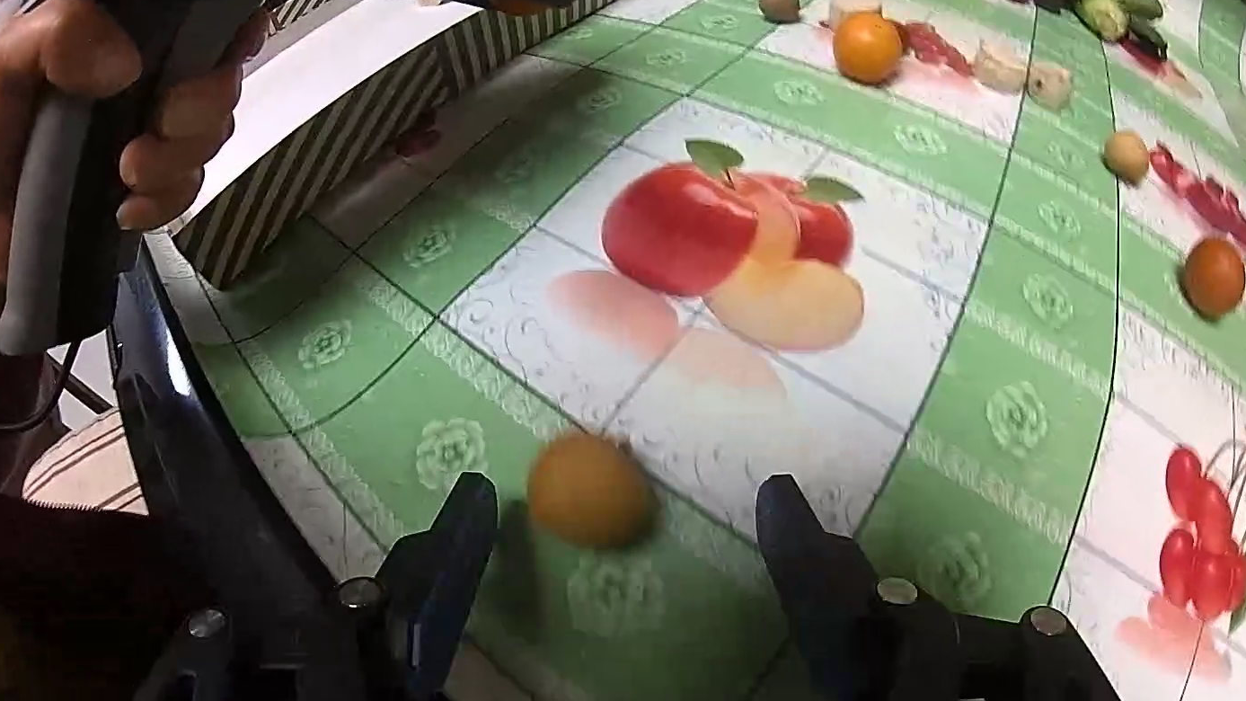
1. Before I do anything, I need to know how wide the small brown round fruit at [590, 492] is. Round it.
approx. 0.03 metres
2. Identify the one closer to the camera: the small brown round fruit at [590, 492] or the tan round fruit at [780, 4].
the small brown round fruit
